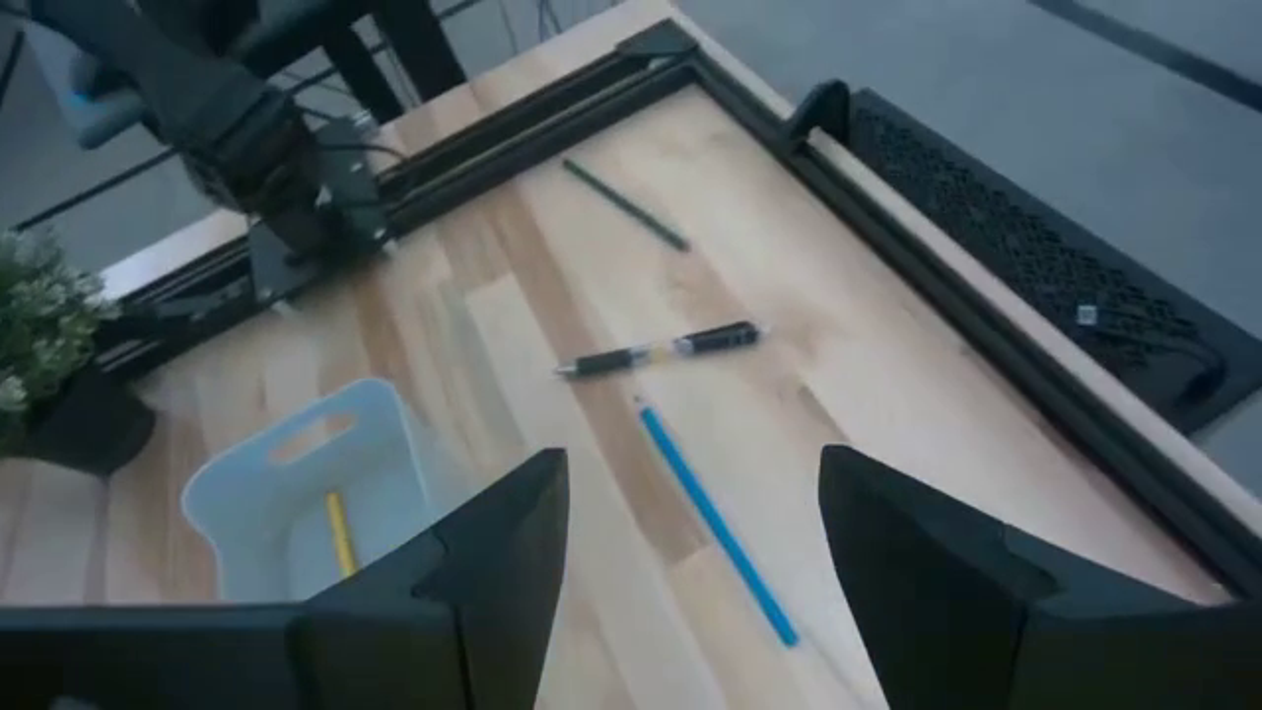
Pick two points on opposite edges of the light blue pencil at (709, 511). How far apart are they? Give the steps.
True size ≈ 16.9 cm
Edge pixels: (639, 401), (795, 646)
Apparent size = √((795 − 639)² + (646 − 401)²) = 290 px
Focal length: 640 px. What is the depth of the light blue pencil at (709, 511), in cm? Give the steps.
Distance from the camera = focal length × true size / apparent size = 640 × 16.9 / 290 = 37.3 cm
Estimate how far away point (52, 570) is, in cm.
45.7
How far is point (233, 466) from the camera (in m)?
0.370
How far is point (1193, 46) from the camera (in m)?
1.586
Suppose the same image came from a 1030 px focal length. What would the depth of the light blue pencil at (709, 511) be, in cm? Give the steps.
Distance from the camera = focal length × true size / apparent size = 1030 × 16.9 / 290 = 60.0 cm
